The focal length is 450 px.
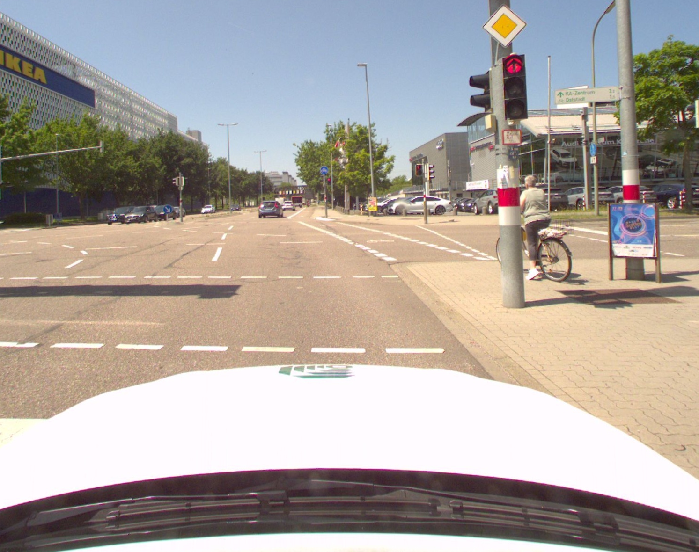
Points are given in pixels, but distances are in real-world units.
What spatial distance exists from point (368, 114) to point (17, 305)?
26.0m

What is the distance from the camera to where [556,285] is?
754 centimetres

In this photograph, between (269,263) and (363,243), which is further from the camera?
(363,243)

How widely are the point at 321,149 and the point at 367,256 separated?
5528 centimetres

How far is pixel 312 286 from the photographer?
774cm

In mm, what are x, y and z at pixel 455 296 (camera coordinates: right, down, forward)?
(1516, 257, 6922)

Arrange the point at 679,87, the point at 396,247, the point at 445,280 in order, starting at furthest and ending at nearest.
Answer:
1. the point at 679,87
2. the point at 396,247
3. the point at 445,280

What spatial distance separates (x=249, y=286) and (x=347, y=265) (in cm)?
277

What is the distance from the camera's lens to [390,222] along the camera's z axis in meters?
24.6

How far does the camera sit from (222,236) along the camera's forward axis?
17417 mm

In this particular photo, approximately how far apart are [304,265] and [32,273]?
224 inches

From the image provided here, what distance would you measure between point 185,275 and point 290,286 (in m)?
2.37

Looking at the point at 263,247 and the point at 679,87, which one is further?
the point at 679,87

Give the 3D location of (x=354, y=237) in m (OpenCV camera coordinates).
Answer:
(0.13, -1.32, 15.87)

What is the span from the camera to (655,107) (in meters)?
19.6

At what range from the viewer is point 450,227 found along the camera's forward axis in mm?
20036

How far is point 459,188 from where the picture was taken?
242 ft

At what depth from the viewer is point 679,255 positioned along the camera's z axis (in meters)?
10.6

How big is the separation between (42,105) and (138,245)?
70.6m

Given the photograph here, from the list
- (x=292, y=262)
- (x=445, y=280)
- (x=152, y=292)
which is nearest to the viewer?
(x=152, y=292)

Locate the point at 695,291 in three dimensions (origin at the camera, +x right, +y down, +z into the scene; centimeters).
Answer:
(492, 16, 712)

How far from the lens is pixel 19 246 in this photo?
16108 millimetres

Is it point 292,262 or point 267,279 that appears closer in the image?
point 267,279
